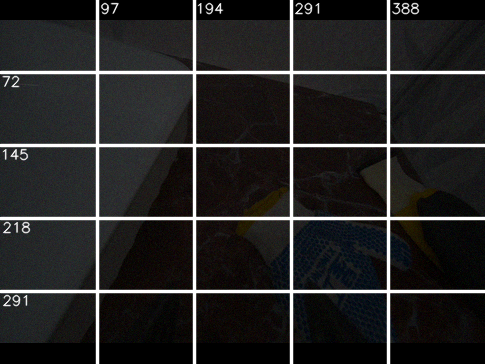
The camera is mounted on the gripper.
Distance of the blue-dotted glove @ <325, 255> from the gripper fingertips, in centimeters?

10.6 cm.

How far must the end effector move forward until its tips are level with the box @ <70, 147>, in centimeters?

12.3 cm.

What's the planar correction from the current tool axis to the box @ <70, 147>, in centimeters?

17.9 cm to the left, 3.5 cm up.

